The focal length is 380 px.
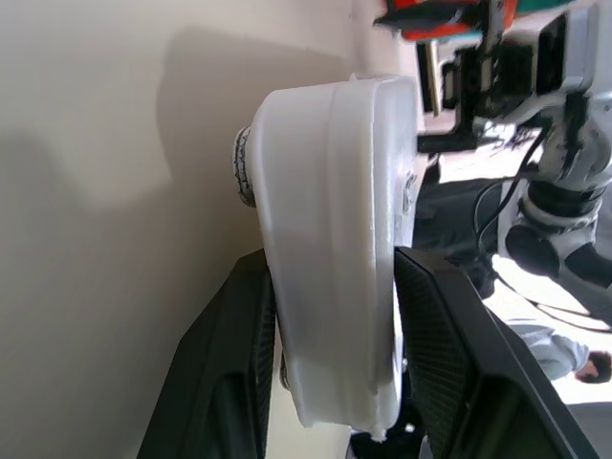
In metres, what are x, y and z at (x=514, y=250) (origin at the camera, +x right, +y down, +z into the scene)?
(0.231, 0.020, 0.412)

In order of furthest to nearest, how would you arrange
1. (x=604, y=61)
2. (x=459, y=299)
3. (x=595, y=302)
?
(x=595, y=302) → (x=604, y=61) → (x=459, y=299)

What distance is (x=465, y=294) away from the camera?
71 millimetres

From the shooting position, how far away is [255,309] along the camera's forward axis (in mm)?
67

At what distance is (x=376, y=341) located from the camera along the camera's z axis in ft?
0.268

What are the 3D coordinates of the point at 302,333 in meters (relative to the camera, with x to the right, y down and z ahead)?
(-0.001, 0.022, 0.083)

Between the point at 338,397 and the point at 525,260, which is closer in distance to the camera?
the point at 338,397

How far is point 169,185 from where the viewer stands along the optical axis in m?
0.086

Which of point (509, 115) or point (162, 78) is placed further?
point (509, 115)

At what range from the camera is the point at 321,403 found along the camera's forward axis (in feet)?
0.309

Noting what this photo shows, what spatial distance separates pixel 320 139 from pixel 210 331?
40 millimetres

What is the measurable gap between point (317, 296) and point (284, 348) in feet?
0.061

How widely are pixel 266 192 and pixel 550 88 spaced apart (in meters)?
0.230

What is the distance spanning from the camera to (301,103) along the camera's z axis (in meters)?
0.073

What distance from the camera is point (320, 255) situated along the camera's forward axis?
0.245 ft

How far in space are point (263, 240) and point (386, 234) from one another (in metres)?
0.025

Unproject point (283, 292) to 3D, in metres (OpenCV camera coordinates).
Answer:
(-0.005, 0.013, 0.079)

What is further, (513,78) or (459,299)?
(513,78)

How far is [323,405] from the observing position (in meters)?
0.095

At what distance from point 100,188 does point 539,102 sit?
0.842 feet

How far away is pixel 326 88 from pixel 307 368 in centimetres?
6.3

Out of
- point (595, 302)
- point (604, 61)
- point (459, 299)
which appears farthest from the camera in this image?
point (595, 302)

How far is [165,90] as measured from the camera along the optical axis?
8.6 cm
